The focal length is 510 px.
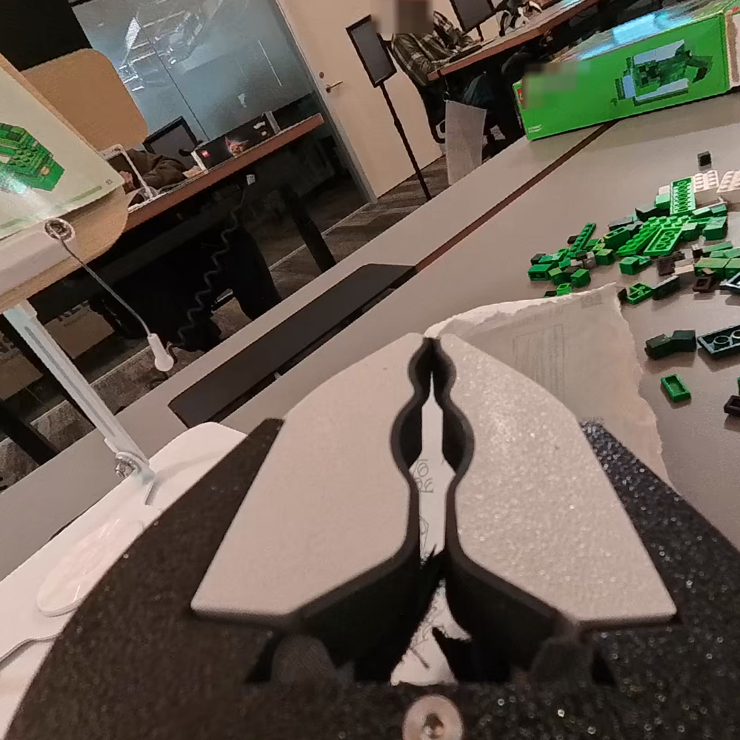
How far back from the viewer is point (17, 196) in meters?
0.29

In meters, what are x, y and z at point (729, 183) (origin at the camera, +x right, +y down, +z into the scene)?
(0.251, -0.129, 0.325)

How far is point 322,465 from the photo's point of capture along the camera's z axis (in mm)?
87

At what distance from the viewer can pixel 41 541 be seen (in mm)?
392

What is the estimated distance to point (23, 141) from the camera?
30.7 centimetres

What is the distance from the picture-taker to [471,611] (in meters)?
0.07

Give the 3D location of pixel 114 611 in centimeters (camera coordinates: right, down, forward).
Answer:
(-3.1, 3.0, 6.7)

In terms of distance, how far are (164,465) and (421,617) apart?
10.41 inches

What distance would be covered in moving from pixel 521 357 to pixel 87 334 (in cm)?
395.1

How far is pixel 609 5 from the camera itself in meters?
2.46

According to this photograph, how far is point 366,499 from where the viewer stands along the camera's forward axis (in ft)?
0.26

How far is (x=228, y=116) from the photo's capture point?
12.292ft

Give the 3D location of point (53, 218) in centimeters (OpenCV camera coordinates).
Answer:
(-16.3, -7.9, 29.0)

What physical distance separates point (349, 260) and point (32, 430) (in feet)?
5.26

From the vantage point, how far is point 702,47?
0.49 metres
